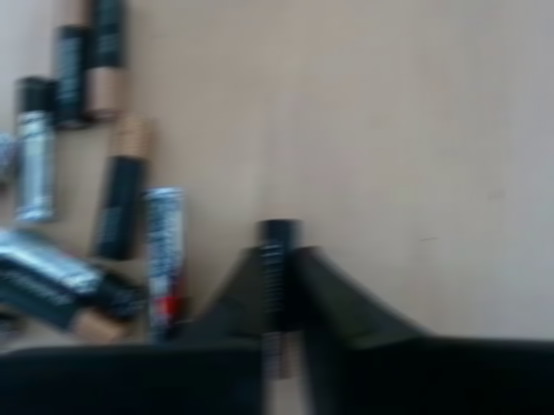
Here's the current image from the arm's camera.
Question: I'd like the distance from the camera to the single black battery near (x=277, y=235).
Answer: 0.096 metres

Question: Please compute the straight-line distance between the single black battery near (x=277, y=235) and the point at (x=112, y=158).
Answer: 0.047 metres

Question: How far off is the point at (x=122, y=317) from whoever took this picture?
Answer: 0.092 metres

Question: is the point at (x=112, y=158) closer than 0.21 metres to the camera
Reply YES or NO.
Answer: YES

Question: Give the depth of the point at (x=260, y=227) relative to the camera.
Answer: 0.097 metres

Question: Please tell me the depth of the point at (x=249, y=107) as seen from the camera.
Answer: 0.099 metres

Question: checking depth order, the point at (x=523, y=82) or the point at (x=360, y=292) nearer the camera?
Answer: the point at (x=360, y=292)

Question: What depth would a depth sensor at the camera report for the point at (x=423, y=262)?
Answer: 0.100 metres

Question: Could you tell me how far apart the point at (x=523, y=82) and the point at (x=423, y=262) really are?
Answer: 0.056 metres

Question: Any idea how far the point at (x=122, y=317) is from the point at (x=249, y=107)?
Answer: 0.064 metres

